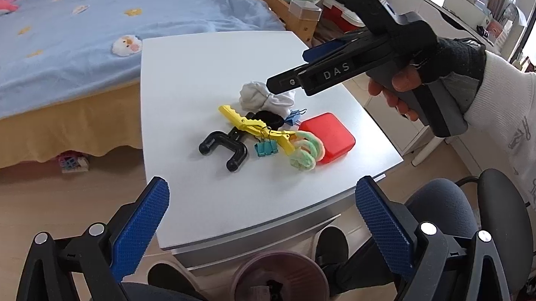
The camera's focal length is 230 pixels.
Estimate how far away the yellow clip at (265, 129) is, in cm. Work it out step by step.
Real size ≈ 9.6 cm
Endpoints: (220, 105), (292, 144)
Size in pixels = sqrt((292 - 220)^2 + (144 - 105)^2) = 82 px
Depth = focal length * real size / size in pixels = 230 * 9.6 / 82 = 26.9 cm
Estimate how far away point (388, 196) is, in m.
0.826
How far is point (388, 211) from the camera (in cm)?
7.7
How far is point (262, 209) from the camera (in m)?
0.226
